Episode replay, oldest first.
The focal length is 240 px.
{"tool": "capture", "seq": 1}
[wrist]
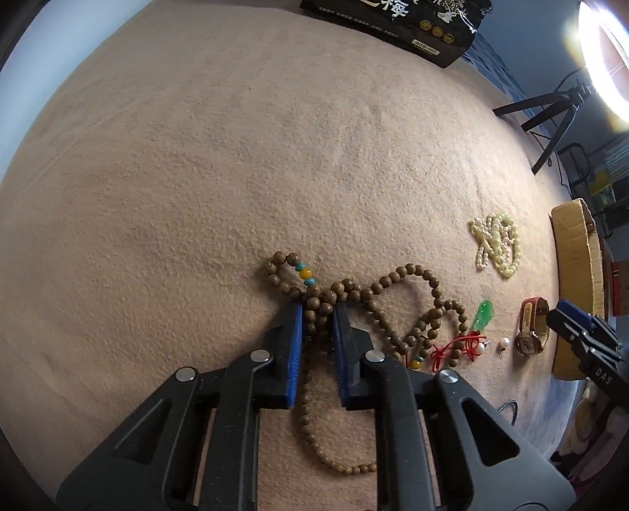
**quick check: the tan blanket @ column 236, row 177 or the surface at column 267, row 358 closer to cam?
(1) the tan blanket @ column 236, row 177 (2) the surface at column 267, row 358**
2

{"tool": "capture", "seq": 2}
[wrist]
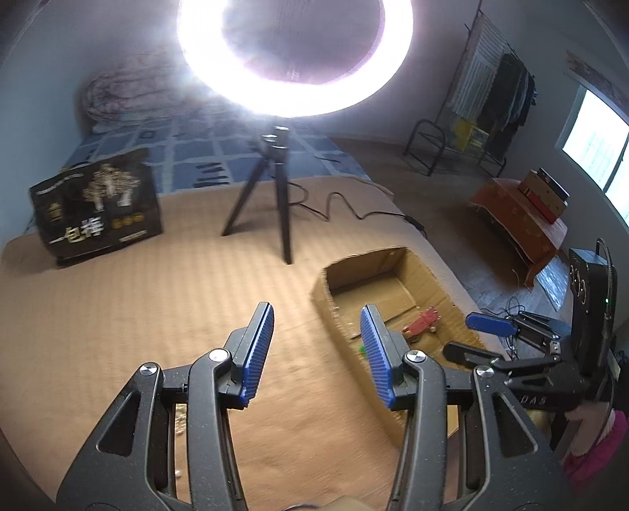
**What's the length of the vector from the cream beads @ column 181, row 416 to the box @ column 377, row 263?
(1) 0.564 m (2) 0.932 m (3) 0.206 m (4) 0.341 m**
4

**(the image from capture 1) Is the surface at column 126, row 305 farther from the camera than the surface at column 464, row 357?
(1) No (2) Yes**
1

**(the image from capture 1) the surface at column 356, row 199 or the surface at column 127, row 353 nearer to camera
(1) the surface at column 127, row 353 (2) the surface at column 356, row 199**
1

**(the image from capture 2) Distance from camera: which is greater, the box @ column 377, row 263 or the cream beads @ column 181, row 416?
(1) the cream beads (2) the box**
2

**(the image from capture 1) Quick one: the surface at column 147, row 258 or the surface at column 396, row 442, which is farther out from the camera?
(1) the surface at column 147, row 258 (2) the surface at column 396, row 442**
1

